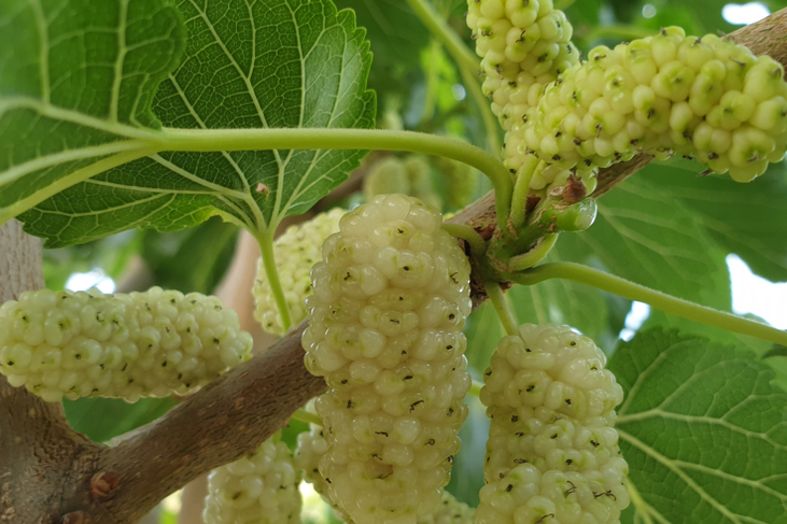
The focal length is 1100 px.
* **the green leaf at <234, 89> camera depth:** 0.11 meters
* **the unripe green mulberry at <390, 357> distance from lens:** 0.10 meters
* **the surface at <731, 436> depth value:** 0.14 meters
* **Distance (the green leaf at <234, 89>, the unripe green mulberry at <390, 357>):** 0.04 meters
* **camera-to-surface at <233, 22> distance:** 0.11 meters
